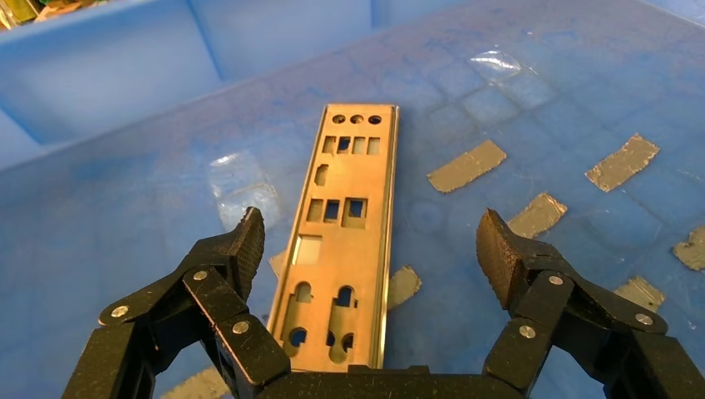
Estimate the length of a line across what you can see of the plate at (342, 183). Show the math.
Physical size ≈ 4.7 cm
Edges: (291, 234), (390, 240)
Size in the image = √((390 - 291)² + (240 - 234)²) = 99 px
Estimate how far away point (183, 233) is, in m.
0.192
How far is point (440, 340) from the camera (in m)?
0.149
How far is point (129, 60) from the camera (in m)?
0.225
